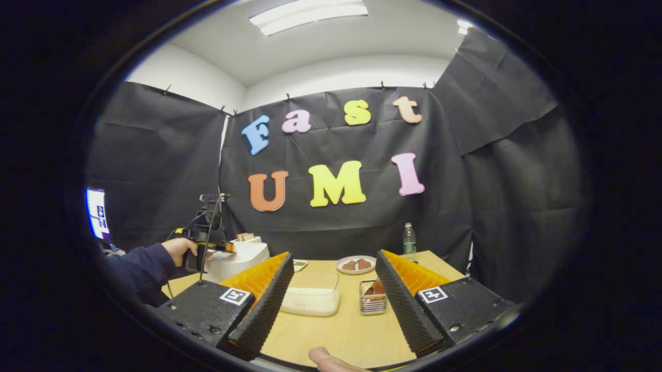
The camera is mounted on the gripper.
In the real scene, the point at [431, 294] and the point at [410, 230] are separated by 728 millimeters, point to point.
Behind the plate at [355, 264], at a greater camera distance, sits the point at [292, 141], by 432 millimeters.
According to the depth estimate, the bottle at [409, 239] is 682 millimeters from the camera.
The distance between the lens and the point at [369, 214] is 984 millimeters.
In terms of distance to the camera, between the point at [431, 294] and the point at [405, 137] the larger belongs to the point at [405, 137].
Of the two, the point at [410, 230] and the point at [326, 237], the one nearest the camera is the point at [410, 230].
